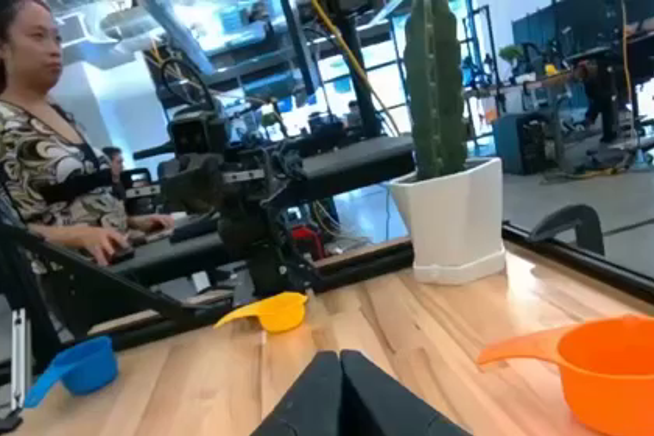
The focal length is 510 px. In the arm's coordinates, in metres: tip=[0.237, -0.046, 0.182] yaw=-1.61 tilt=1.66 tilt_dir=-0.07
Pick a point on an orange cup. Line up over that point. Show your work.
Orange cup: pixel (629, 358)
Where the gripper would land: below the image
Error right in the image ≈ 0.203 m
Error up in the image ≈ 0.238 m
Image right, in the arm's axes = (cos(yaw), sin(yaw)) = (cos(-1.61), sin(-1.61)) = (-0.039, -0.999)
Image up, in the arm's axes = (-sin(yaw), cos(yaw)) = (0.999, -0.039)
Move = error right × image right + error up × image up = 0.203 × (-0.039, -0.999) + 0.238 × (0.999, -0.039) = (0.230, -0.212) m
Target = tip + move = (0.237, -0.046) + (0.230, -0.212) = (0.467, -0.258) m
Length of the move = √(0.230² + (-0.212)²) = 0.313 m
Already lined up (within 0.02 m)? 0.313 ≥ 0.02, so no
